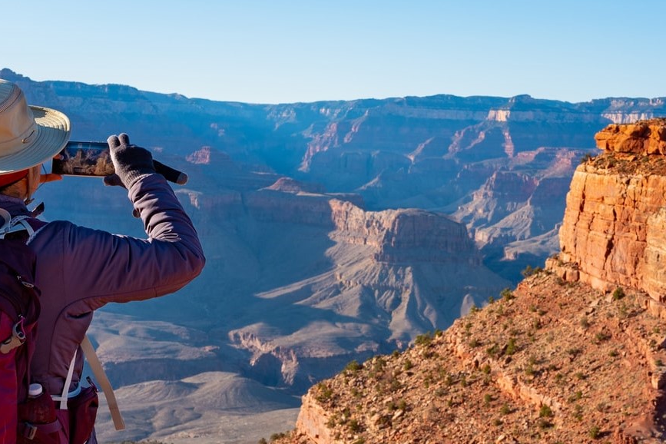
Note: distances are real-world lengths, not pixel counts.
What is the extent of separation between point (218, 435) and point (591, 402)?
46.1m

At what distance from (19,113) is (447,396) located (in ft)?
70.8

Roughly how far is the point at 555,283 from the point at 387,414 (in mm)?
6610

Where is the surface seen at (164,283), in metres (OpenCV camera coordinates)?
(-0.59, 0.22, 3.13)

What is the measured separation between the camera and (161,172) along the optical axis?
11.8 feet

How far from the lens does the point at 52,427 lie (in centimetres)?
281

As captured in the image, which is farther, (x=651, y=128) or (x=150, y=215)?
(x=651, y=128)

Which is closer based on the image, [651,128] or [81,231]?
[81,231]

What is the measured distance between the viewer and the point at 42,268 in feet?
9.46

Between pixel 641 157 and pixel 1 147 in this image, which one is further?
pixel 641 157

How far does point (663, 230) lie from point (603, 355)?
12.0 ft

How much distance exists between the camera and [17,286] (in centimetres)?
274

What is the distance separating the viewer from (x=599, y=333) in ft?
75.9

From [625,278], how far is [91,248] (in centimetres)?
2299

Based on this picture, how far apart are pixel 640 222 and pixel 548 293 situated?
3633 millimetres

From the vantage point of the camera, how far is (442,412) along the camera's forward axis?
2309 cm

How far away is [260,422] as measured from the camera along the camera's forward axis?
218 ft

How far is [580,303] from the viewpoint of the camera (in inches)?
975

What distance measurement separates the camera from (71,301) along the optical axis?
2.93 meters

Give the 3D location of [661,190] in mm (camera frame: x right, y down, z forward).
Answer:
(8874, -834, 23437)

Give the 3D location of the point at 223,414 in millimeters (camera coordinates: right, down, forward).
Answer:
(-8836, 15835, 72020)
